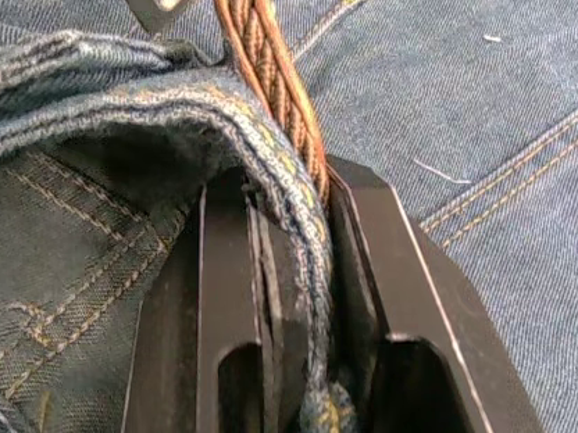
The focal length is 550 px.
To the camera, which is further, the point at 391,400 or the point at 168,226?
the point at 168,226

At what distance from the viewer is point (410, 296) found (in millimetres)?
64

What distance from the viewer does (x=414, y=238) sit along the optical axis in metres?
0.070

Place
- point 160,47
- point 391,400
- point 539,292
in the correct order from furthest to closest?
point 539,292 → point 160,47 → point 391,400

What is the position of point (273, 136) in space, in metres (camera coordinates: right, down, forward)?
(-0.002, -0.011, 0.072)

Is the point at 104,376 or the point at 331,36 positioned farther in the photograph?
the point at 331,36

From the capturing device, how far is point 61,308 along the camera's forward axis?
9.7 centimetres

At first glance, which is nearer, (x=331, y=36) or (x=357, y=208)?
(x=357, y=208)

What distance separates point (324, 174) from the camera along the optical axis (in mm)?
77

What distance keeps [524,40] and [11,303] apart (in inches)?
5.05

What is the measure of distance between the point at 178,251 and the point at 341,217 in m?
0.021

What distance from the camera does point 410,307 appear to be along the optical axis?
0.063 meters

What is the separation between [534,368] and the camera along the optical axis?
105mm

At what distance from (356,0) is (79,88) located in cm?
8.2

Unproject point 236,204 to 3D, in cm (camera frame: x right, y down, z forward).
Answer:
(-0.7, -0.2, 7.1)

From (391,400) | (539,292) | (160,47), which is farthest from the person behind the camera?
(539,292)

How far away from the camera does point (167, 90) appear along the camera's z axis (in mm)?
73

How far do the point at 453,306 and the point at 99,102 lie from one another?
52 mm

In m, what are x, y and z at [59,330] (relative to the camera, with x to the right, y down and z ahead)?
(-0.040, 0.020, 0.095)

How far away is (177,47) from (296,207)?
0.038m

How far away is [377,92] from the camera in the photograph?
0.407 feet

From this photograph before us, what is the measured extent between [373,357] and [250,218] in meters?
0.022

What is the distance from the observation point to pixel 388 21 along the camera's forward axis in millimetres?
133
